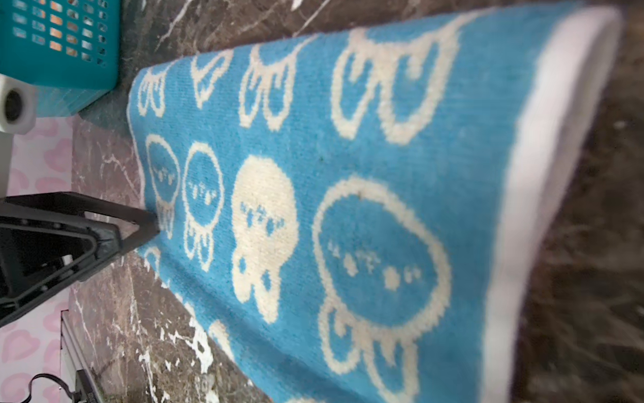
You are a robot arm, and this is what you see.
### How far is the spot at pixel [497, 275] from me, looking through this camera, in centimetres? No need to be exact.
That's 8 centimetres.

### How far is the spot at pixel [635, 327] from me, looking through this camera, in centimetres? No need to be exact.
That's 8 centimetres.

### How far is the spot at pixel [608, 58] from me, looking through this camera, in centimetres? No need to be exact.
That's 8 centimetres.

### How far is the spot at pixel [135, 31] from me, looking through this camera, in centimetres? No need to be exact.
That's 34 centimetres.

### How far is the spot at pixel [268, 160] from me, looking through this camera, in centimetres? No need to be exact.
That's 14 centimetres.

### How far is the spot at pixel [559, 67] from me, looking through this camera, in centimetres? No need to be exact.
That's 8 centimetres.

